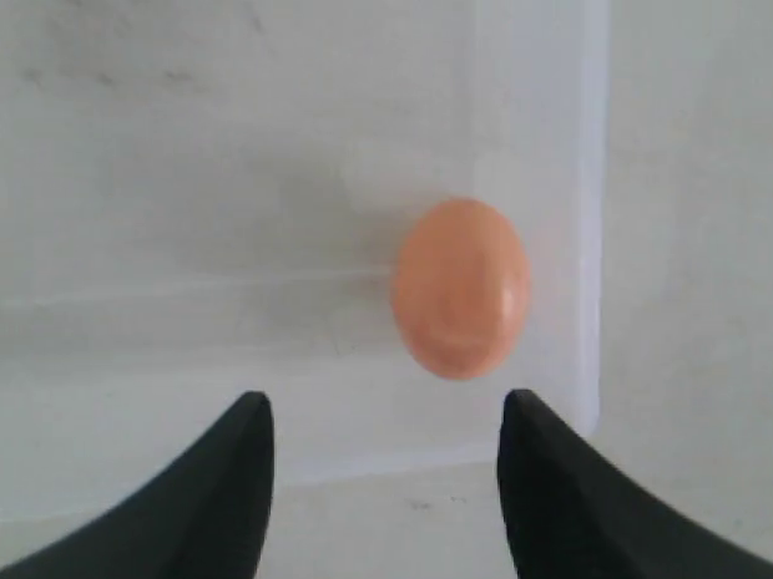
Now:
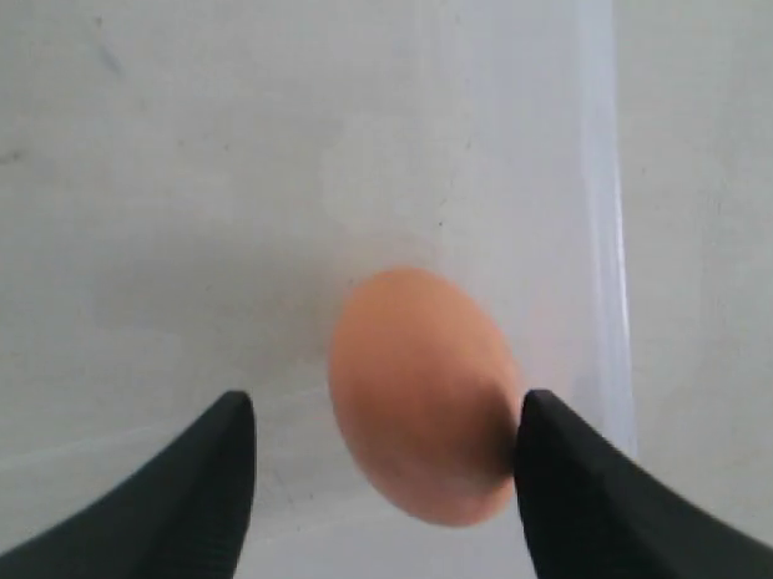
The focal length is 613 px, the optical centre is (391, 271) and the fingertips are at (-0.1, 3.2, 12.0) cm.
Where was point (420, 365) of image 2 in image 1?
[467, 268]
